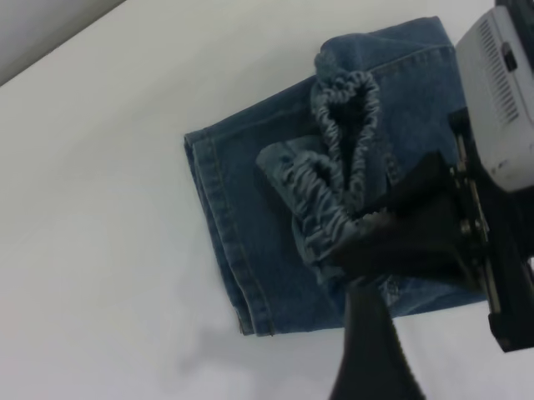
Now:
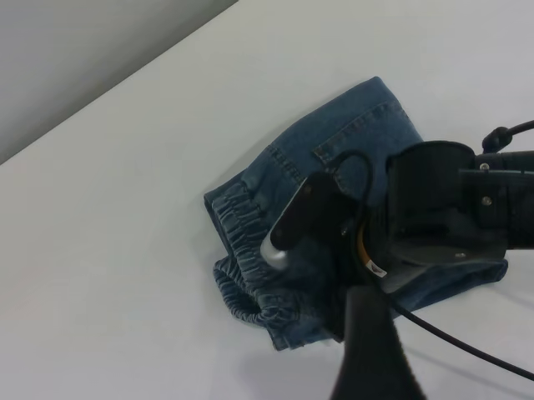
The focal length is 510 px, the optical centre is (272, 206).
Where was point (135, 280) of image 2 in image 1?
[117, 264]
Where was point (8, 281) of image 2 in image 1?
out of view
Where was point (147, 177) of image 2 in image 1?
[131, 130]
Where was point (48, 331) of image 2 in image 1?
[9, 324]
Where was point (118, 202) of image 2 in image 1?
[94, 162]
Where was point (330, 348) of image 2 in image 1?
hidden
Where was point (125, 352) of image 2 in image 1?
[105, 354]
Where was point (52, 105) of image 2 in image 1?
[6, 28]
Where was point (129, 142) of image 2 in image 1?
[107, 83]
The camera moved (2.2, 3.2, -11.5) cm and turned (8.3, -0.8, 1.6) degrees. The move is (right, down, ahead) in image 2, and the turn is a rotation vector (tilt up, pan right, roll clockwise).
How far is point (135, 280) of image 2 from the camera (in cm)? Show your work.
Same point in image 1: (117, 264)
Lens distortion: small
Without the rotation = (117, 264) rotated by (-8.3, 0.8, -1.6) degrees = (123, 345)
Disparity in y = 345 − 280 = 65 px
Pixels from centre = 345 − 206 = 139 px
Depth = (focal length × move down − pixels from centre × move ahead) ÷ disparity = (510 × 3.2 − 139 × (-11.5)) ÷ 65 = (1632 − (-1598.5)) ÷ 65 = 3230.5 ÷ 65 = 49.7 cm
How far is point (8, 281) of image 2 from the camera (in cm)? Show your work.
Same point in image 1: out of view, so can't triangulate
Depth by eye ≈ 51.1 cm
